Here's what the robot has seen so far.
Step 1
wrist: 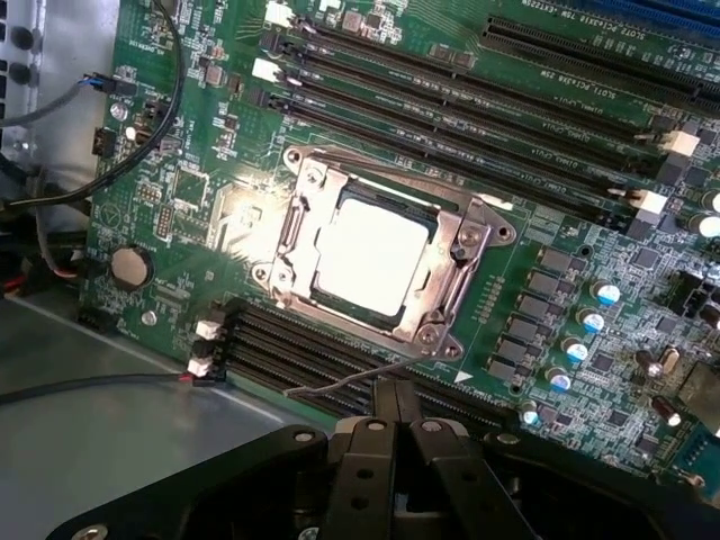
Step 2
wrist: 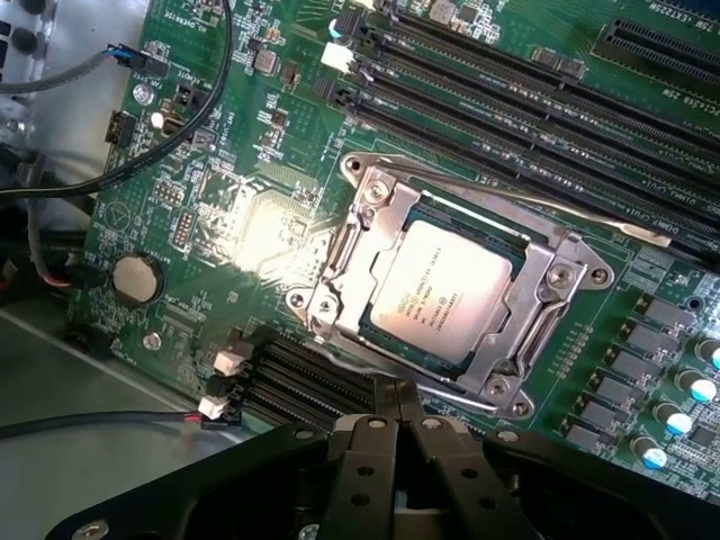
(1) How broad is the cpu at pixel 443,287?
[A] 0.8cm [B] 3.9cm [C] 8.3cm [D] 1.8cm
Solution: B
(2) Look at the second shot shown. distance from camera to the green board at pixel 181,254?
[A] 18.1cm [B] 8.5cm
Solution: A
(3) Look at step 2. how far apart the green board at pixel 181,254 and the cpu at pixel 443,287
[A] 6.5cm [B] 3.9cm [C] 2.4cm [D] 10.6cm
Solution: D
